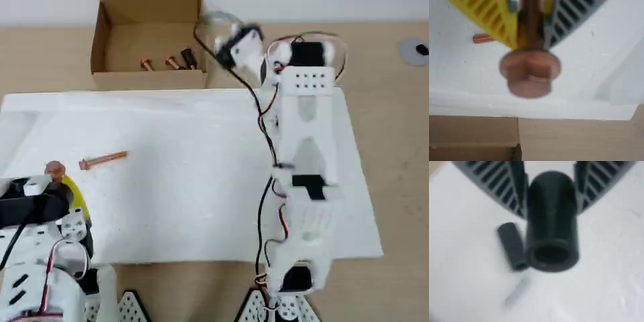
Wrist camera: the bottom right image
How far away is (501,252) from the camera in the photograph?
0.758 ft

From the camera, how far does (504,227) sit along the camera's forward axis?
0.698 ft
